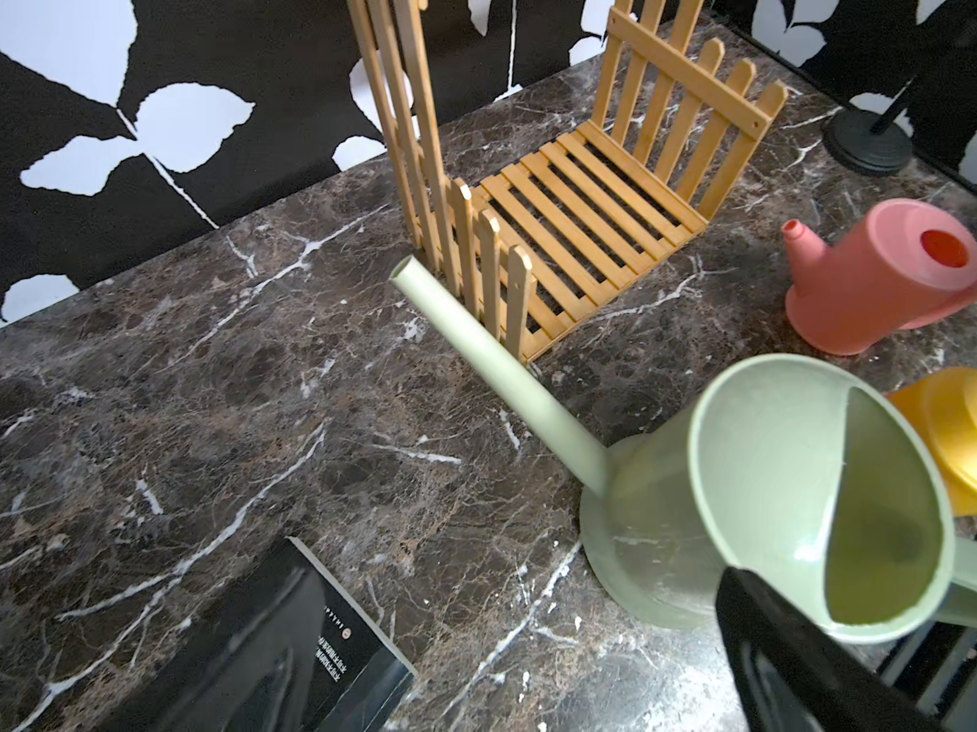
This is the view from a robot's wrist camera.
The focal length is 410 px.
1. Which arrow key, left or right, moves a cursor on this image from the black book near (286, 662) toward the yellow can near (962, 407)?
A) left B) right
B
2. Pulling the black book near (286, 662) to centre it in the picture: is the trailing edge its left or right side?
A) left B) right
A
3. Does the black book near (286, 662) miss out on being the less distant of it and the yellow can near (962, 407) from the lens?
A) yes B) no
B
